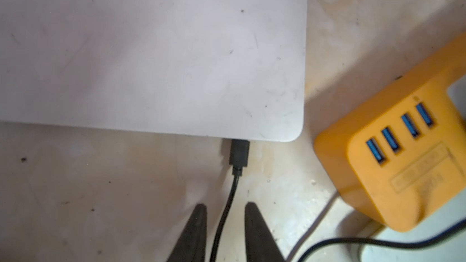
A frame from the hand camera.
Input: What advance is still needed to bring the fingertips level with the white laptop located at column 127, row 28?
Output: ~53 mm.
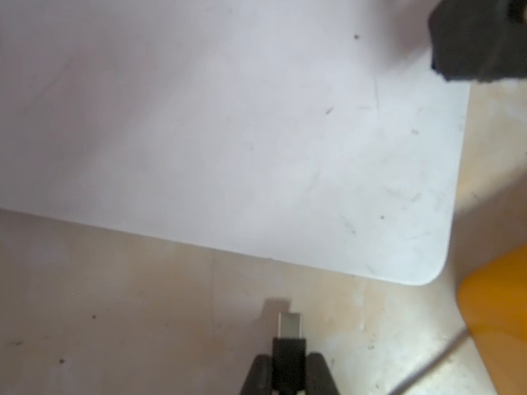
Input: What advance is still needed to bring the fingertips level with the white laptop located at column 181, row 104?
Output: ~32 mm.
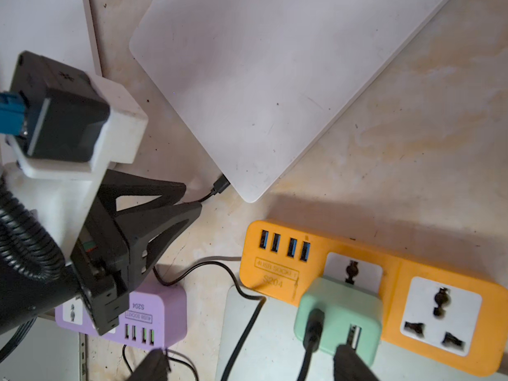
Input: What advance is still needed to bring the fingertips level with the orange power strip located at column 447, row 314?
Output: ~55 mm.
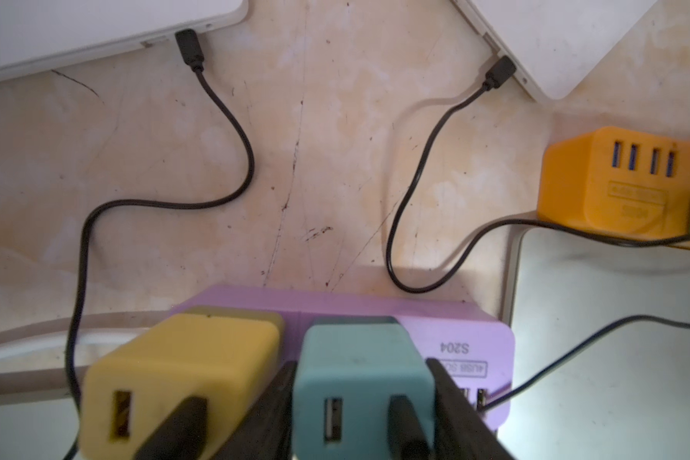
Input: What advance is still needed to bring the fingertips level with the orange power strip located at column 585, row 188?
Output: ~61 mm.
